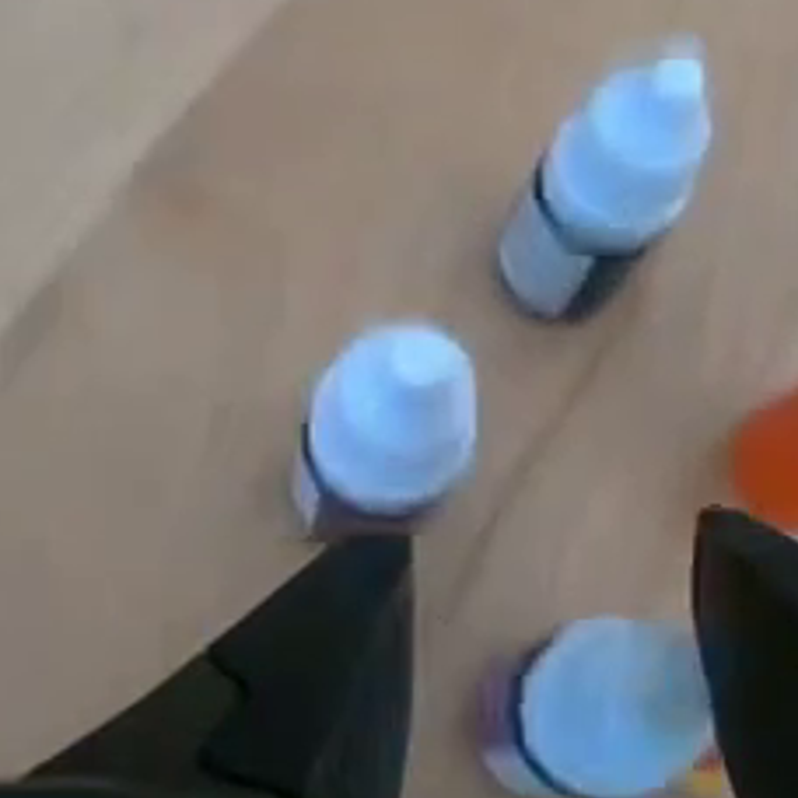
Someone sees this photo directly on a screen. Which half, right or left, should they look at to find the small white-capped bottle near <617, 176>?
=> right
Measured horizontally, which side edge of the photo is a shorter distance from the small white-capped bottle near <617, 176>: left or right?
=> right
